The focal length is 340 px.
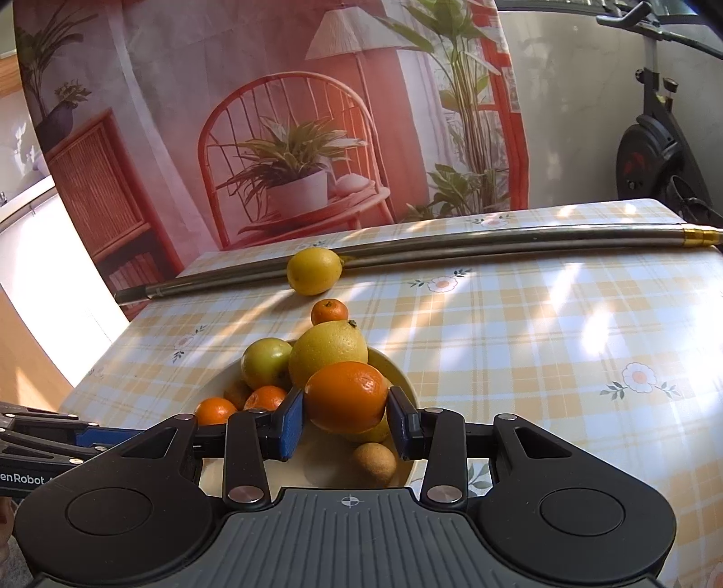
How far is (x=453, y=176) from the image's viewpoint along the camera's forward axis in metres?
0.823

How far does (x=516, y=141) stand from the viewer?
2.653ft

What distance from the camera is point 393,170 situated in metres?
0.776

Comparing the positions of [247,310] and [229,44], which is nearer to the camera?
[247,310]

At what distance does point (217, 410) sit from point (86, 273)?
1.215 m

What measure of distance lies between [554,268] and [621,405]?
0.179 m

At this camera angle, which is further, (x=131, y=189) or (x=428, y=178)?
(x=428, y=178)

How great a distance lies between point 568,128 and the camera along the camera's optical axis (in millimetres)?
989

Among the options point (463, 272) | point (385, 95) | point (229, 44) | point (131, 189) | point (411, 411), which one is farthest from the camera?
point (385, 95)

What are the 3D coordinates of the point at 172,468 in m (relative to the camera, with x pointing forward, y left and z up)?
(0.062, 0.038, -0.033)

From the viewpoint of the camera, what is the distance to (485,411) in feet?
0.684

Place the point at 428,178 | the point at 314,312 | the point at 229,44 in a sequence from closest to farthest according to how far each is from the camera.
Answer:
the point at 314,312, the point at 229,44, the point at 428,178

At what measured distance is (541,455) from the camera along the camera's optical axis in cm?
7.0

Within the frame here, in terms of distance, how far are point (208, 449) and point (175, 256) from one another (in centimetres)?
72.4

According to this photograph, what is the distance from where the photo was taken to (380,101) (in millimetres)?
668

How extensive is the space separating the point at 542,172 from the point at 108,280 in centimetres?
155.8

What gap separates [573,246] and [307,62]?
63.2 cm

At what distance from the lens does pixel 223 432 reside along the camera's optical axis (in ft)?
0.289

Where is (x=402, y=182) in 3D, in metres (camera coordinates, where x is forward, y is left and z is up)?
(0.800, -0.142, 0.337)

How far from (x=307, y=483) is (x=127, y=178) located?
0.706 metres

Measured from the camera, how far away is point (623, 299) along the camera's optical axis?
0.236m

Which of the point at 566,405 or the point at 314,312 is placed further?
the point at 314,312

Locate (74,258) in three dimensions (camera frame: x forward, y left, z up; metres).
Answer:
(0.961, 1.033, 0.220)
